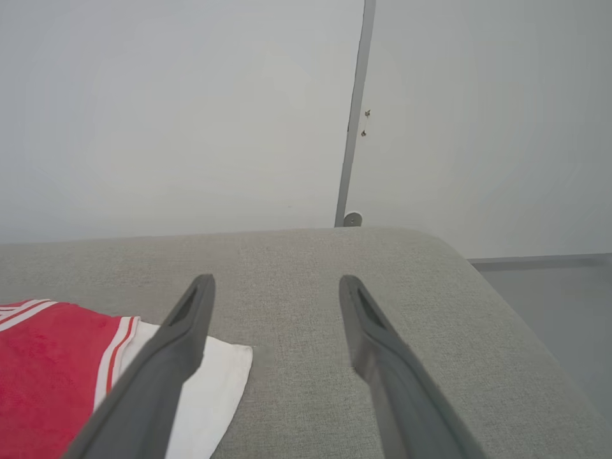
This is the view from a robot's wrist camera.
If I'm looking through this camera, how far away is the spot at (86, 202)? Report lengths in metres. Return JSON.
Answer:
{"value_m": 0.544}
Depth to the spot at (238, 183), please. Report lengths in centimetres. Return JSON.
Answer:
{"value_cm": 58.1}
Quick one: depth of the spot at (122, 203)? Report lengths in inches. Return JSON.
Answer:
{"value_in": 22.0}
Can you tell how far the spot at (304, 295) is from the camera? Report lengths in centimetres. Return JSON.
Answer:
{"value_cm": 35.1}
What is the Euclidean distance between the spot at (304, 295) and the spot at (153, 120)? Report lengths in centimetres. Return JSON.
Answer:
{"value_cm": 37.5}
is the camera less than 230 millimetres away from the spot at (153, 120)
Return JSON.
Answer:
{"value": false}
